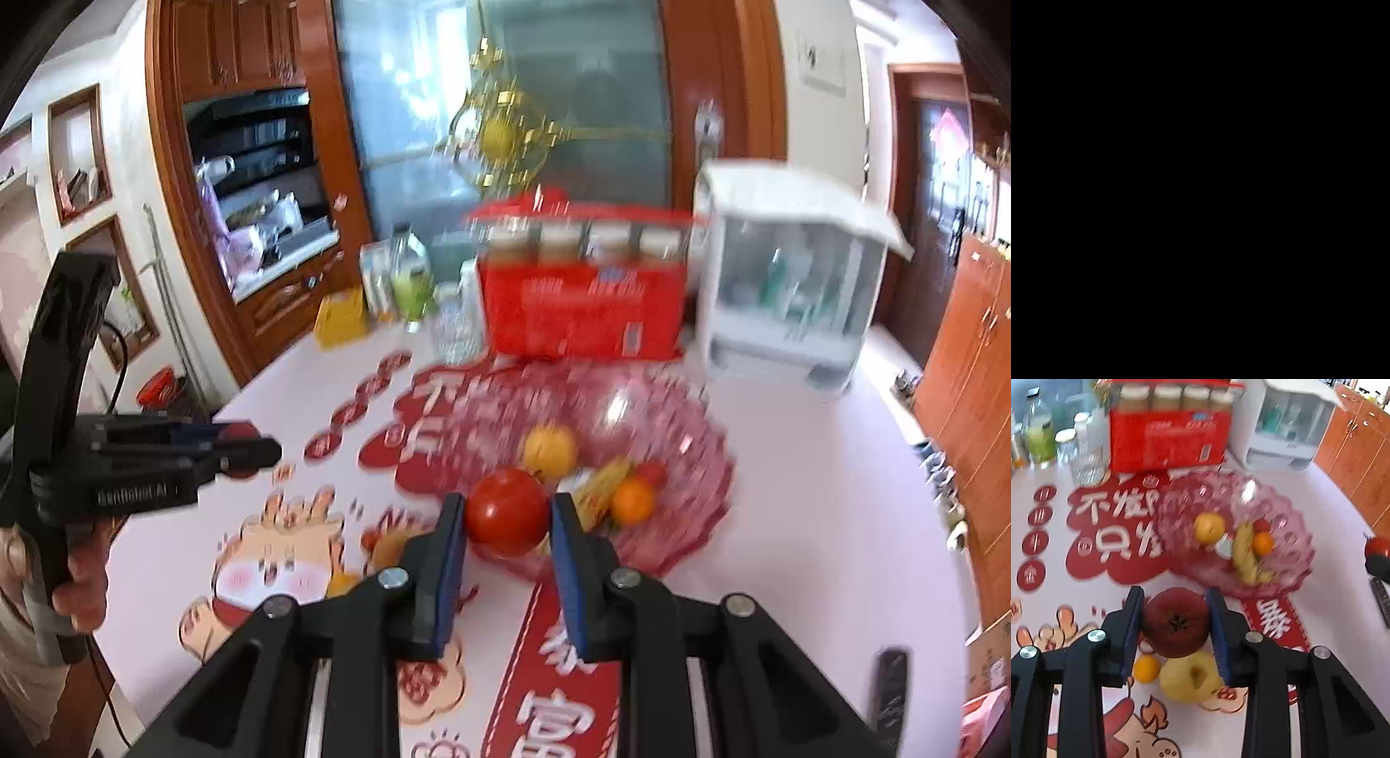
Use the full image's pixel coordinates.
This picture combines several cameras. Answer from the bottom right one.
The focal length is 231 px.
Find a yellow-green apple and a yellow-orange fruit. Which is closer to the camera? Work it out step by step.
Yellow-green apple: at (1192, 680), depth ~ 21.1 cm
Yellow-orange fruit: at (1209, 527), depth ~ 36.0 cm
Compare the depths: 21.1 < 36.0
Closer to the camera: yellow-green apple
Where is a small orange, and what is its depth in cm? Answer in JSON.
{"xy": [1147, 669], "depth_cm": 23.9}
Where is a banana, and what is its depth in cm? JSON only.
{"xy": [1246, 555], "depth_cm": 34.1}
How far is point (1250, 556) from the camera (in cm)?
34.2
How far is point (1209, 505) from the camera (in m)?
0.441
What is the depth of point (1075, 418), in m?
0.533
